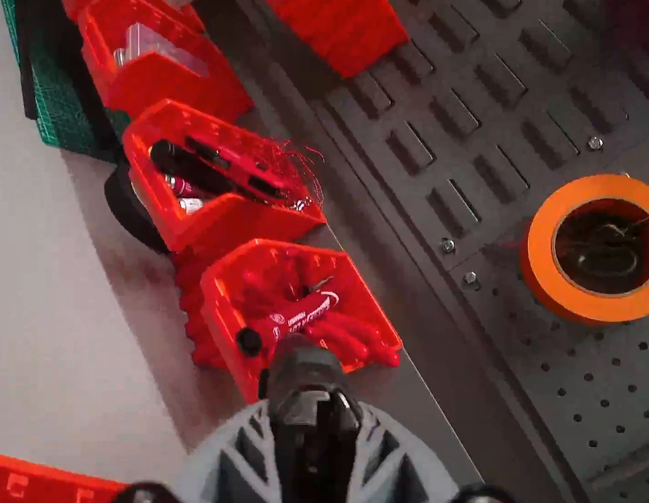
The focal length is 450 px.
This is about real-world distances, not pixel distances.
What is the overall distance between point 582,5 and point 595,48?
0.147 feet

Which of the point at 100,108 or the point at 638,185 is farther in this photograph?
the point at 100,108

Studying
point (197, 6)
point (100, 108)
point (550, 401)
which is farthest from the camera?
point (197, 6)

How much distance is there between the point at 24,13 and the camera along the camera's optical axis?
0.514m

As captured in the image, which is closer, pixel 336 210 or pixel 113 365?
pixel 113 365

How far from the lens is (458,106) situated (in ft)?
1.360

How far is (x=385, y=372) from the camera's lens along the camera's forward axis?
0.389 metres

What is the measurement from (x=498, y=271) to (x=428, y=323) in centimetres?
8.0

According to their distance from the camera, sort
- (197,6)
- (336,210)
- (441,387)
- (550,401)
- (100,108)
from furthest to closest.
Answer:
(197,6) → (100,108) → (336,210) → (441,387) → (550,401)

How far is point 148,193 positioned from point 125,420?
0.546 ft

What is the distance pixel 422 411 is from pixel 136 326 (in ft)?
0.847

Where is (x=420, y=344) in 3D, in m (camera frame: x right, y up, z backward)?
(0.093, -0.088, -0.422)

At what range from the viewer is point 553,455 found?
354mm

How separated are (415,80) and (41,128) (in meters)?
0.374

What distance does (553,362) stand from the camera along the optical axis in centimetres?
36.0

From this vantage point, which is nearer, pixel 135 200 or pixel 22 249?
pixel 22 249

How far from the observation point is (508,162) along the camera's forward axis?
39.2 cm

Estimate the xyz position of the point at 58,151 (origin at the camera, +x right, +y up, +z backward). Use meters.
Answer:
(-0.265, 0.104, -0.422)

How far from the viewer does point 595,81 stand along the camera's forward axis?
14.46 inches

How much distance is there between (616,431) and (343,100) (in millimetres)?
401

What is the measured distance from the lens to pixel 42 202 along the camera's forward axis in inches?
14.30

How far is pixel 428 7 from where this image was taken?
1.434 ft

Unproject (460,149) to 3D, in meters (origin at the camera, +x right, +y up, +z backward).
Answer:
(0.126, 0.096, -0.412)
